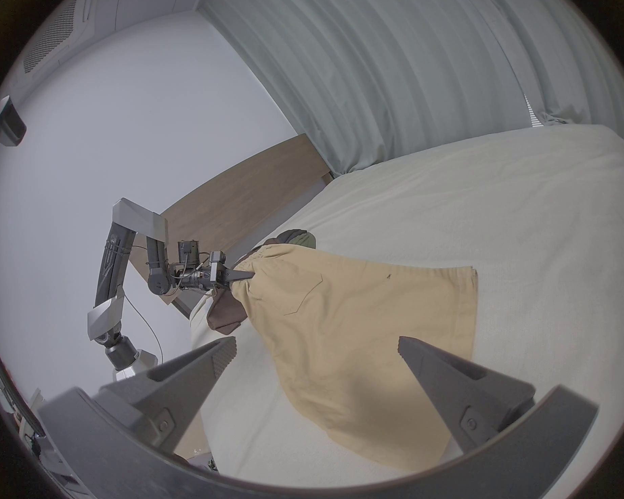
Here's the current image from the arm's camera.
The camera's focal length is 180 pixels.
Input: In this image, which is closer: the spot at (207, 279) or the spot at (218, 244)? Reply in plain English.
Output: Measured from the camera, the closer of the spot at (207, 279) and the spot at (218, 244) is the spot at (207, 279).
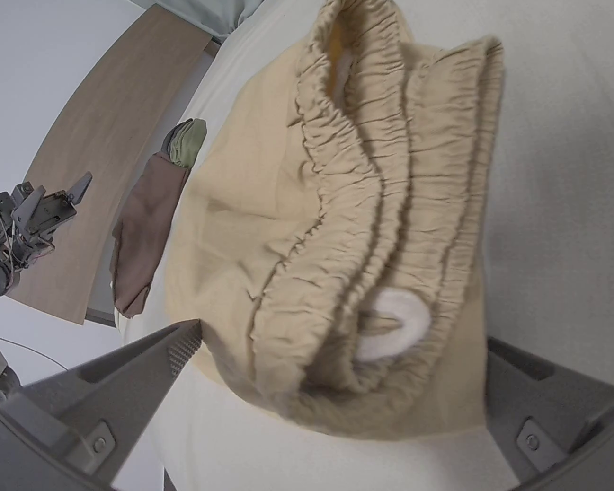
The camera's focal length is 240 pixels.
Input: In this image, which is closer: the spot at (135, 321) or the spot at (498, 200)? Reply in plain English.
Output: Measured from the camera, the closer of the spot at (135, 321) and the spot at (498, 200) is the spot at (498, 200).
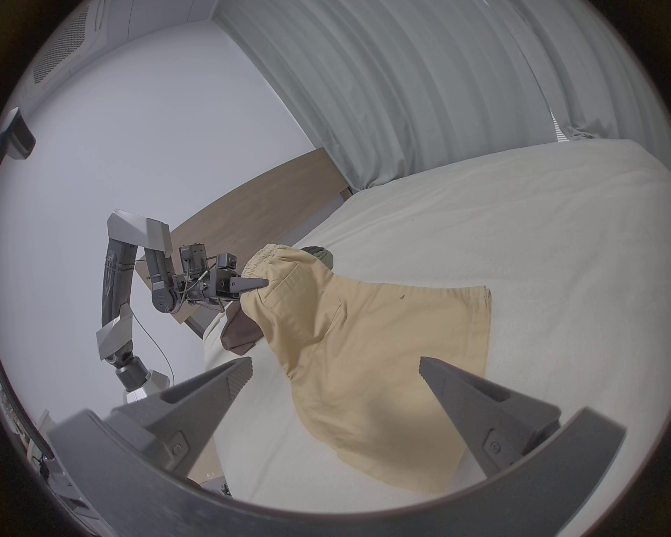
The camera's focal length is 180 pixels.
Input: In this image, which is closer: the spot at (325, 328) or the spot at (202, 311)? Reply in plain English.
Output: Measured from the camera, the closer of the spot at (325, 328) and the spot at (202, 311) is the spot at (325, 328).
